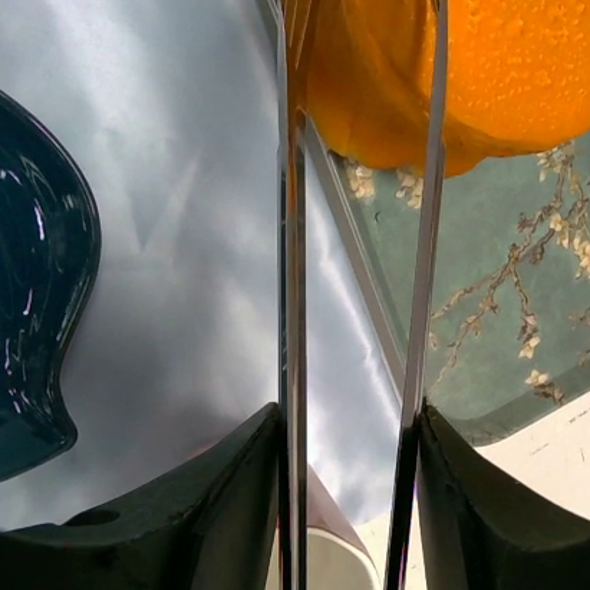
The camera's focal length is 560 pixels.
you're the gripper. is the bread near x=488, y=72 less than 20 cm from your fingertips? Yes
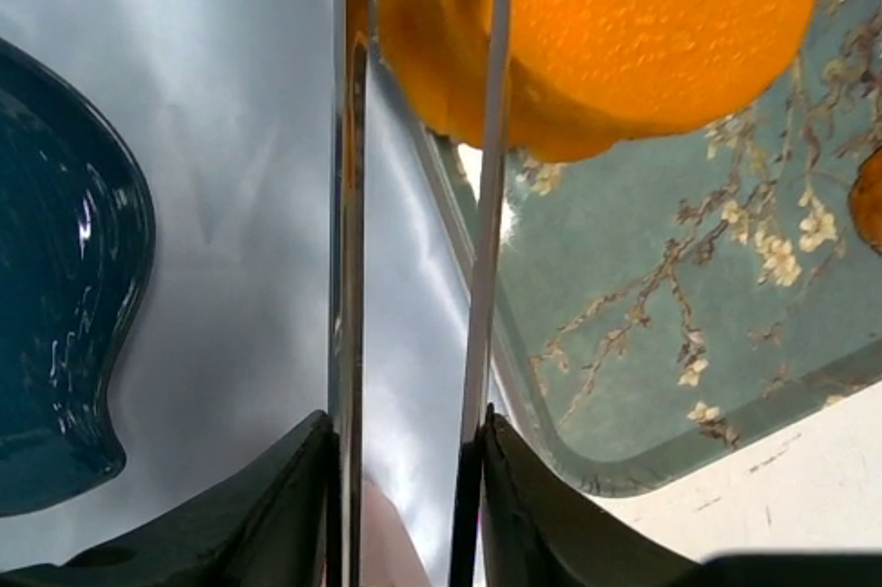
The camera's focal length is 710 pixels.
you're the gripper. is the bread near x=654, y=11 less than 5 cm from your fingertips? No
